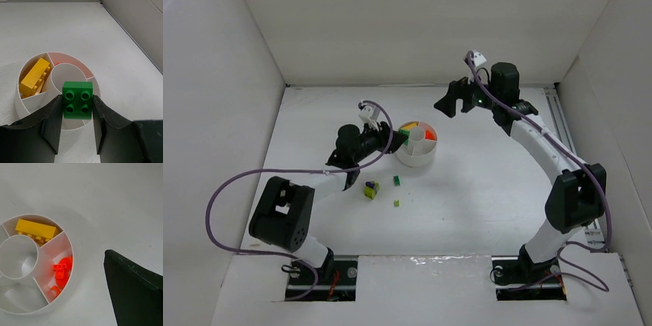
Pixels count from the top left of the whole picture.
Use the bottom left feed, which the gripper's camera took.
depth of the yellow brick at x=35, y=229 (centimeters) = 33.4
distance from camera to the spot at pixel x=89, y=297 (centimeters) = 38.5
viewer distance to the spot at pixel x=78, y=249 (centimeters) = 41.3
